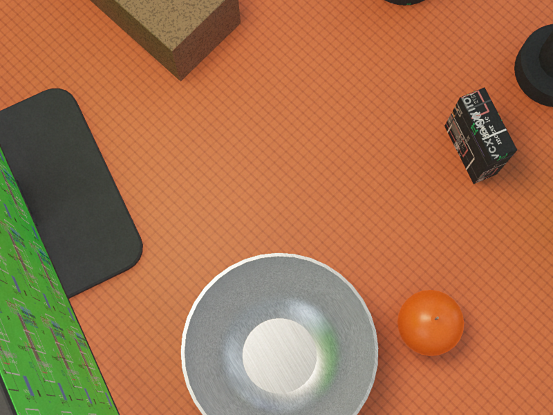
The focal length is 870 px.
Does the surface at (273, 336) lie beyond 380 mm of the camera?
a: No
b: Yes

b

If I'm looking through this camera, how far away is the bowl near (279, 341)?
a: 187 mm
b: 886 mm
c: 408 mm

b

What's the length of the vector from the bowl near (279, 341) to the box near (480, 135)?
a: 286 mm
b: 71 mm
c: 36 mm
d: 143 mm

a

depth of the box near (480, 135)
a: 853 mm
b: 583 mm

a

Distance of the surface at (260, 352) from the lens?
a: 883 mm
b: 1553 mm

a

